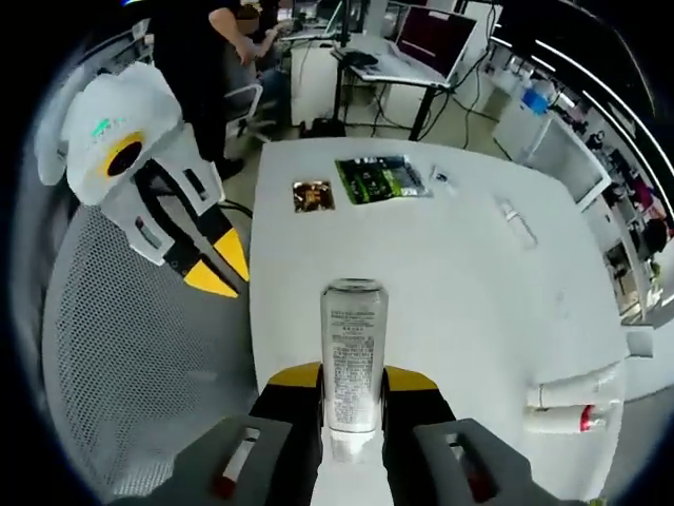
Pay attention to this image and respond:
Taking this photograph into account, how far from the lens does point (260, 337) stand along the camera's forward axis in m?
0.236

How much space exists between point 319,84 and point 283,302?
1655 millimetres

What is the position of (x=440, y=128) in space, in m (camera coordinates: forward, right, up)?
(1.953, 0.979, 1.487)

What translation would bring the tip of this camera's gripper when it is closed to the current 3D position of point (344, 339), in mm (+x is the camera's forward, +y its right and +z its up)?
(-37, -14, 24)

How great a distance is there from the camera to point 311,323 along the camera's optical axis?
253 mm

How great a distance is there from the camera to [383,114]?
1627 mm

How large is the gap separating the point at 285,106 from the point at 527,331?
190.0 centimetres

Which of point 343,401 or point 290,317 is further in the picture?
point 290,317

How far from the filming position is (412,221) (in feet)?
1.112

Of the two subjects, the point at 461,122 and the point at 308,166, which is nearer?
the point at 308,166

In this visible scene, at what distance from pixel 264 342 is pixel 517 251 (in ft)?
1.521

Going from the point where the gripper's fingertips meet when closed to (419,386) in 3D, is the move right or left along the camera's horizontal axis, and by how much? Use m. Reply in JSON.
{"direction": "right", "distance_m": 0.017}

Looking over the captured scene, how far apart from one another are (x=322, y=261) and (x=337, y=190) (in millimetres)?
132

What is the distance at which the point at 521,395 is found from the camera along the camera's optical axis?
232mm

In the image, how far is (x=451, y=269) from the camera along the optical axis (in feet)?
1.021

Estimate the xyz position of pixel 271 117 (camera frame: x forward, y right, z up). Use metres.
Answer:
(1.387, -0.623, 1.153)

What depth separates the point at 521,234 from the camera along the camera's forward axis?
36.1 centimetres

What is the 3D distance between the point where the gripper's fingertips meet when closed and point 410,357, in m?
0.148

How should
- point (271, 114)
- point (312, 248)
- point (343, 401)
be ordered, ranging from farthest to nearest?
point (271, 114)
point (312, 248)
point (343, 401)

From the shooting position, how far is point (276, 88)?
43.66 inches

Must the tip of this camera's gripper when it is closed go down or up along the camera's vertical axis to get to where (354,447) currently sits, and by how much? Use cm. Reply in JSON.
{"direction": "down", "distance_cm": 5.3}

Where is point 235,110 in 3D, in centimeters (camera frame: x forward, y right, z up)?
(101.0, -72.5, 97.1)

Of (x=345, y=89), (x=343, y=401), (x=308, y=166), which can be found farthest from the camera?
(x=345, y=89)

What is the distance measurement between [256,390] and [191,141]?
10.09 inches

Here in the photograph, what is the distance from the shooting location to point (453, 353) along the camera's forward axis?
0.842ft

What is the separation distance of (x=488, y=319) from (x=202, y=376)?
388mm

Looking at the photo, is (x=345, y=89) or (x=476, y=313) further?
(x=345, y=89)
